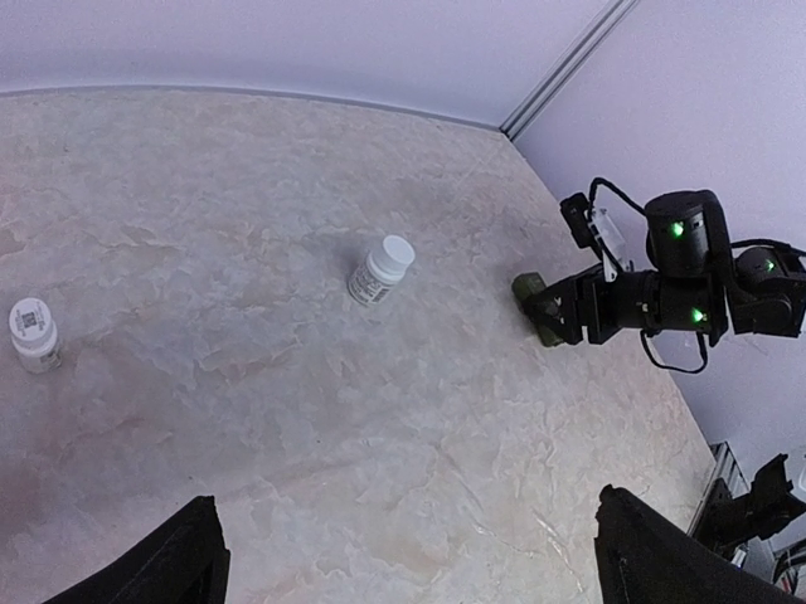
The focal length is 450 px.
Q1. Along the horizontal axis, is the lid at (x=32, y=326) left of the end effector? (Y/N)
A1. Y

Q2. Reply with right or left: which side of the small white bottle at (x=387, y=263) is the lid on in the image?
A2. Left

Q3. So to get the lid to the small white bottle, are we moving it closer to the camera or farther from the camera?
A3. Farther

